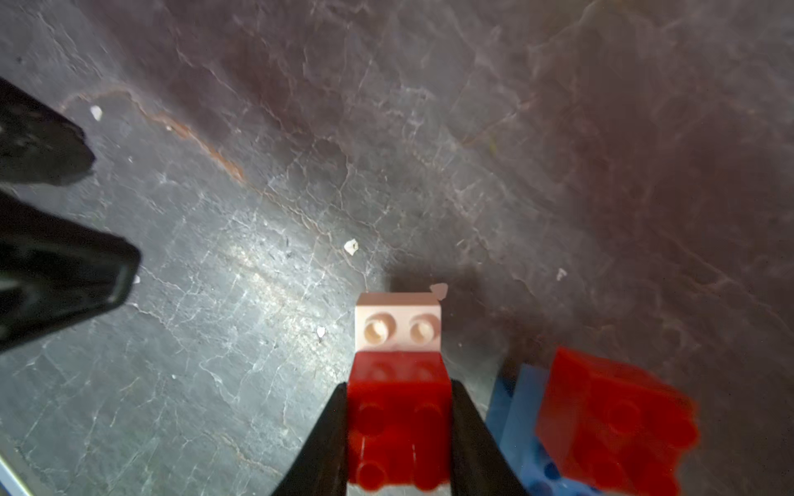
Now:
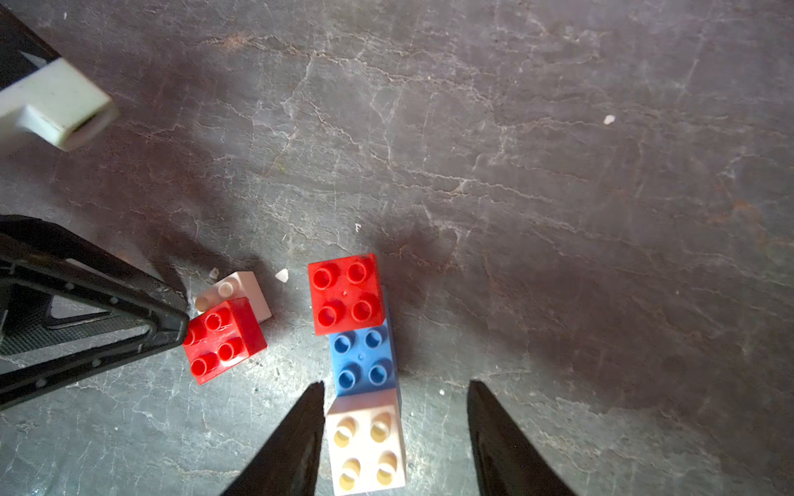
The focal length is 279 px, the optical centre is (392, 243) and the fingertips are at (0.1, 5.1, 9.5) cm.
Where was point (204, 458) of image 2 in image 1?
[271, 454]
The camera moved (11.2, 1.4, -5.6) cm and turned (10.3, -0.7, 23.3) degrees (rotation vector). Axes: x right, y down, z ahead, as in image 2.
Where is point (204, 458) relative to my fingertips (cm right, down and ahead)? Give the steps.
In image 1: (271, 454)
Lens distortion: small
Without the rotation = (271, 454) rotated by (-10.3, 0.7, -23.3) degrees = (374, 583)
Parallax in x = 374 - 204 = 170 px
Pixels from centre = 374 - 392 = -18 px
Depth = (focal length * move right - pixels from centre * move ahead) / parallax = (279 * 11.2 - (-18) * (-5.6)) / 170 = (3124.8 - 100.8) / 170 = 3024 / 170 = 17.8 cm
Right of the camera: about -12.0 cm
Down from the camera: about 12.8 cm
From the fingertips = (right, down, depth) - fingertips = (-12.0, 12.8, 17.8) - (0.1, 5.1, 9.5) = (-12.1, 7.7, 8.3) cm
Between the fingers? no
